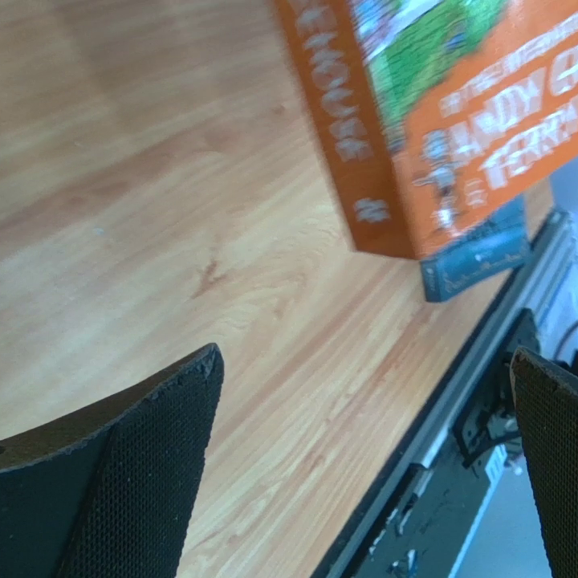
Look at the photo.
If both were the same real size, which would look smaller in the photo: the blue book at pixel (474, 250) or the orange book at pixel (449, 108)?
the blue book
Suppose someone stood far beyond both objects, looking straight back toward the camera. Which would be nearer to them, the blue book at pixel (474, 250) or the orange book at pixel (449, 108)?
the blue book
If this photo were printed on thin paper and viewed from the front, which side would the orange book at pixel (449, 108) be on, left or right?
right
Would you agree or disagree that, from the camera's view, the blue book at pixel (474, 250) is not on the gripper's right?
disagree
